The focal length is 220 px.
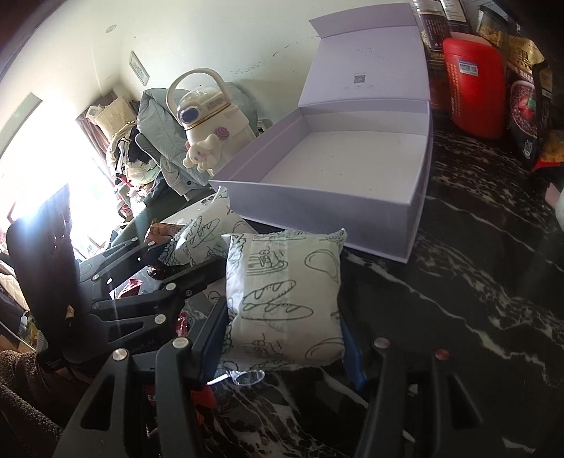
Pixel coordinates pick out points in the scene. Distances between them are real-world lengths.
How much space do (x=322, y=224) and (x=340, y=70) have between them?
308 millimetres

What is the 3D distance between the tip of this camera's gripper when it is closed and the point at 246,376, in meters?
0.072

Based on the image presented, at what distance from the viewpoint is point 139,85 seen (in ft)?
4.986

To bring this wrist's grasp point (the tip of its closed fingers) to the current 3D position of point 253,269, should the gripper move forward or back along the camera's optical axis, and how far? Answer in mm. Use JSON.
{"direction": "back", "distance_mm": 31}

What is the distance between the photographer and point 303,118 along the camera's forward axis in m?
0.340

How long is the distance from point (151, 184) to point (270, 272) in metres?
2.247

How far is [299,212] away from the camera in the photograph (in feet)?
0.619

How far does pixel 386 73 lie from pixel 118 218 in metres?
3.467

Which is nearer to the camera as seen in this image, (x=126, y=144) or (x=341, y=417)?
(x=341, y=417)

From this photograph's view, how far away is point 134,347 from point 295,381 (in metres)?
0.106

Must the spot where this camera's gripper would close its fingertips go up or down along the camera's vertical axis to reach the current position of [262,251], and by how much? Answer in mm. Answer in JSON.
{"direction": "up", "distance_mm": 33}

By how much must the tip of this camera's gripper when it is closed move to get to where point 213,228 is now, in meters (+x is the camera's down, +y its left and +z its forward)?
(-0.048, 0.054, 0.037)

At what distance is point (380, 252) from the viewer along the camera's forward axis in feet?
0.530

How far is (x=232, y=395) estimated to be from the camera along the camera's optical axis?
5.30 inches

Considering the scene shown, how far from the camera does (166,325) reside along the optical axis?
4.07 inches

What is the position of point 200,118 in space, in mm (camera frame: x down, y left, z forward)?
(-172, 109, 247)

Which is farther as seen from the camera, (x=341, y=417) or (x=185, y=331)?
(x=185, y=331)

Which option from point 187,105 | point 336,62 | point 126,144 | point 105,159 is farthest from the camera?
point 105,159

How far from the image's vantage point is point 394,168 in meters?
0.214

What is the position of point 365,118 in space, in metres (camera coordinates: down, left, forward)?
(-0.194, -0.132, 0.274)

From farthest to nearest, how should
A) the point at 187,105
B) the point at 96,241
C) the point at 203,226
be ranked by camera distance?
1. the point at 96,241
2. the point at 187,105
3. the point at 203,226

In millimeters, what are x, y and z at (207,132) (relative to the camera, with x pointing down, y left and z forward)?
(-155, 101, 262)

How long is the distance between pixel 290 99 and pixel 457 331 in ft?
2.837

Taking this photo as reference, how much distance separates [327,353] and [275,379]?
0.071 metres

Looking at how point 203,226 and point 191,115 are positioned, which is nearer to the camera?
point 203,226

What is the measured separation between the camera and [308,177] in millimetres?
267

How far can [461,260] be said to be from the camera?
127 millimetres
